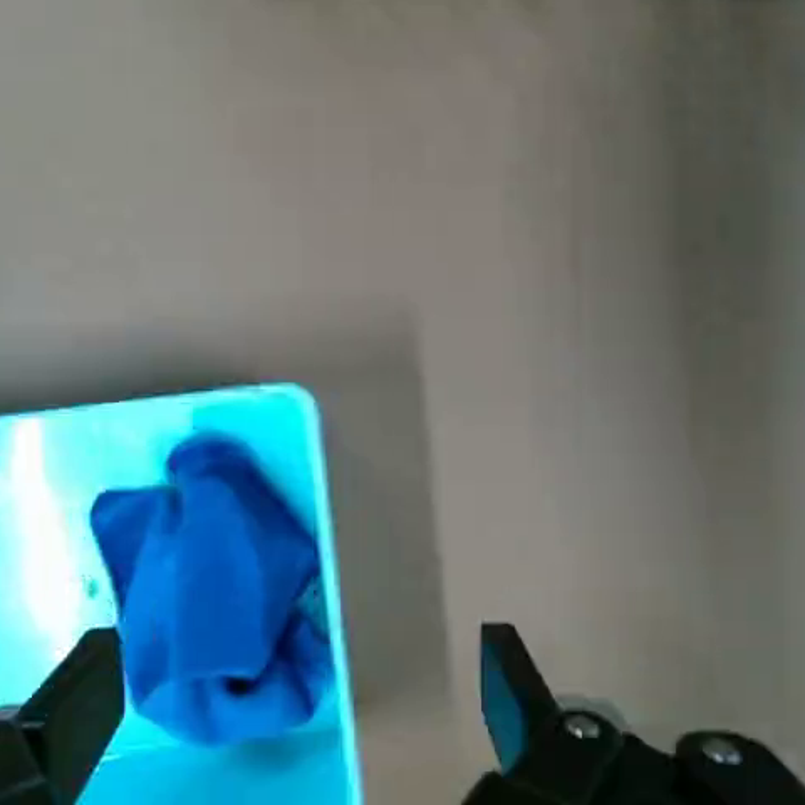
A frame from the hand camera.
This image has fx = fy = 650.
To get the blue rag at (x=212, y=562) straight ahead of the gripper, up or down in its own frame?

To aim directly at the blue rag at (x=212, y=562), the end effector must shift, in its own frame, down.

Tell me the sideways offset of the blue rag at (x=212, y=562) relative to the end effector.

For the blue rag at (x=212, y=562): 6.3 cm to the left.

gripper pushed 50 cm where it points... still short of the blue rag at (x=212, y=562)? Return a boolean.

False

